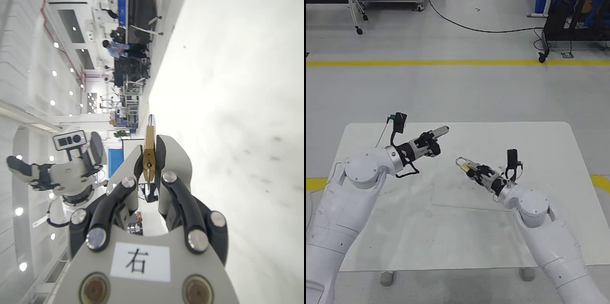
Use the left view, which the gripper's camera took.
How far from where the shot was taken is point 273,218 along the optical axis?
167mm

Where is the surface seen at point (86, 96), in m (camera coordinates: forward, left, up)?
(6.151, 3.179, 2.694)

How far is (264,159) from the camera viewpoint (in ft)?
0.554

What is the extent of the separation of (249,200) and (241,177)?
0.032 meters

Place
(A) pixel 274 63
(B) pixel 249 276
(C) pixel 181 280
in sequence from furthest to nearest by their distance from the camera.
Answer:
1. (B) pixel 249 276
2. (A) pixel 274 63
3. (C) pixel 181 280

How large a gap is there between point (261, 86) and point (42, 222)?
696.7 centimetres

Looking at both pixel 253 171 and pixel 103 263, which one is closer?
pixel 103 263

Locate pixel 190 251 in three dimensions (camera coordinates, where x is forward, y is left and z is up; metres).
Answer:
(0.069, -0.019, -0.049)

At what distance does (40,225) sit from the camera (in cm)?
468.8

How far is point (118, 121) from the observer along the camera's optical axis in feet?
19.045

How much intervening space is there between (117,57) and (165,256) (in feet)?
15.306

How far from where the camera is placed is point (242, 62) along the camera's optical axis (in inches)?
7.05

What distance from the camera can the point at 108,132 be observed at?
606.0cm

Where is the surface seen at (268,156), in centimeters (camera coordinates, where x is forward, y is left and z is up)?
(16.3, -13.4, -0.5)

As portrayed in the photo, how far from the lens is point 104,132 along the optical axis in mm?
6041

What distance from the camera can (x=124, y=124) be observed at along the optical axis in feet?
19.490

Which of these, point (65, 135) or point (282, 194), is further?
point (65, 135)

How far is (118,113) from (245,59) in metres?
6.058

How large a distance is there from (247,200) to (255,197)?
0.017 metres

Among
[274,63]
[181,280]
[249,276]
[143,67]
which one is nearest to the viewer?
[181,280]

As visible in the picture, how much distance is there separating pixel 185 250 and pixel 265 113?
0.173 meters

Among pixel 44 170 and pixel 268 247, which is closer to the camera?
pixel 268 247

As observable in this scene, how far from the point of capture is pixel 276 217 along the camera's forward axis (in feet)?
0.535
